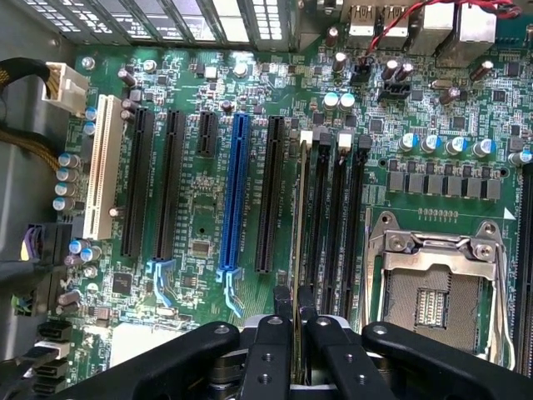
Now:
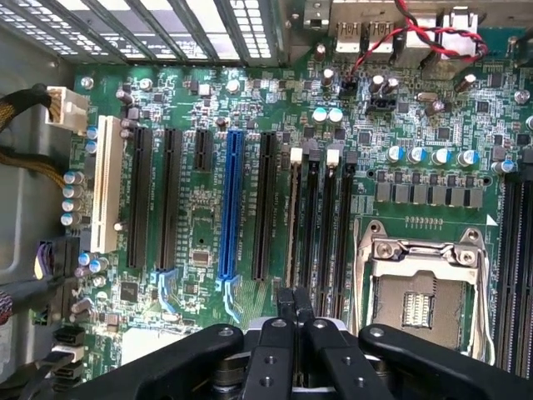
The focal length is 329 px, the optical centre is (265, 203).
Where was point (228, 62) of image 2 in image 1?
[237, 44]
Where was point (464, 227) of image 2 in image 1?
[480, 220]
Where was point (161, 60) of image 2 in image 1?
[167, 41]
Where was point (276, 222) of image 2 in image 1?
[281, 212]
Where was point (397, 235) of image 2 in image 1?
[410, 227]
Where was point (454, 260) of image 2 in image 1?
[470, 254]
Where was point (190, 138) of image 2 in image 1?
[194, 122]
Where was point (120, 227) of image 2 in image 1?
[115, 213]
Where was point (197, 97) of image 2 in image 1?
[203, 80]
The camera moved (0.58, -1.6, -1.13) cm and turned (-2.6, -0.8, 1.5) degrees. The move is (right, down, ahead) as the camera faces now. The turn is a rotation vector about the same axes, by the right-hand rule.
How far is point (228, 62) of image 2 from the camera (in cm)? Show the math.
Match in image 1: (237, 44)
Lens distortion: small
Corrected for the turn = (237, 44) rotated by (2.6, 0.8, -1.5) degrees = (237, 26)
Shift in y = 26 - 62 = -36 px
Pixels from centre = 26 - 203 = -177 px
Depth = (focal length * move down - pixels from centre * move ahead) / shift = (329 * (-1.6) - (-177) * (-1.13)) / (-36) = (-526.4 - 200.01) / (-36) = -726.41 / (-36) = 20.2 cm
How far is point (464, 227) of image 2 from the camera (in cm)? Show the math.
Match in image 1: (480, 220)
Lens distortion: small
Corrected for the turn = (480, 220) rotated by (2.6, 0.8, -1.5) degrees = (487, 199)
Shift in y = 199 - 227 = -28 px
Pixels from centre = 199 - 203 = -4 px
Depth = (focal length * move down - pixels from centre * move ahead) / shift = (329 * (-1.6) - (-4) * (-1.13)) / (-28) = (-526.4 - 4.52) / (-28) = -530.92 / (-28) = 19.0 cm
